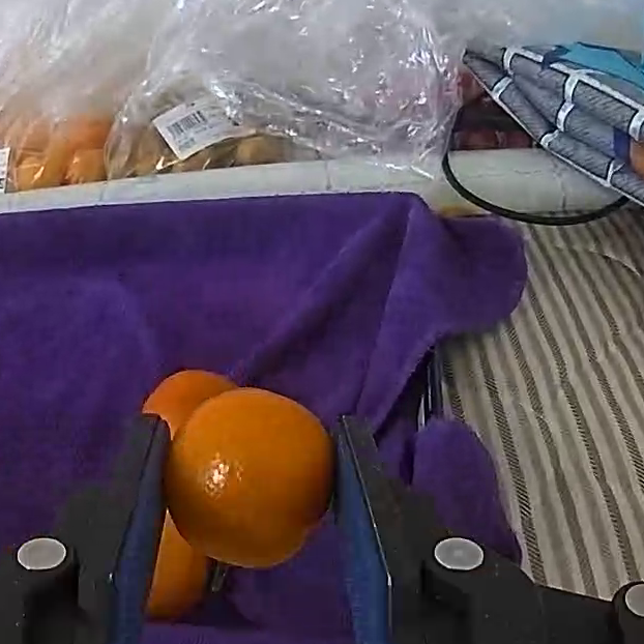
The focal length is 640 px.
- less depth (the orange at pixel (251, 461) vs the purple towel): the orange
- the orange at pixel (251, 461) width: 2.9 centimeters
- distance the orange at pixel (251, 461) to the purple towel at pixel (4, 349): 22.4 centimeters
